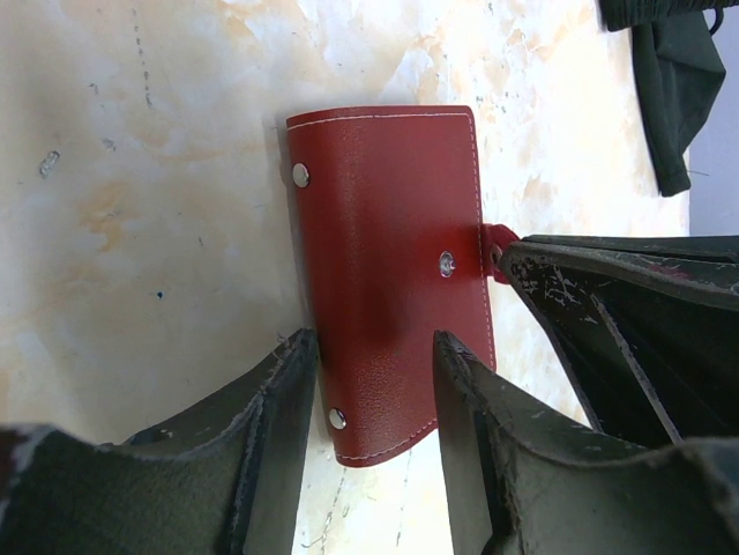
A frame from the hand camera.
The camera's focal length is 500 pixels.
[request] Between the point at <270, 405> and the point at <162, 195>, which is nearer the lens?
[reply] the point at <270, 405>
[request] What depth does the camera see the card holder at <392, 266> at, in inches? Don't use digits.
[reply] six inches
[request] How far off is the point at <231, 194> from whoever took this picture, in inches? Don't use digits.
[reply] five inches
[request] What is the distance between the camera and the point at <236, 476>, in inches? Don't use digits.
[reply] three inches
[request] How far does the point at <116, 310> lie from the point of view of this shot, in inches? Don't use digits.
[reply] four inches
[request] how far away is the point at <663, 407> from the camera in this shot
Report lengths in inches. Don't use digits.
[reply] five inches
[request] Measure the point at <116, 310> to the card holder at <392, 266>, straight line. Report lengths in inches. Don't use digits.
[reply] three inches
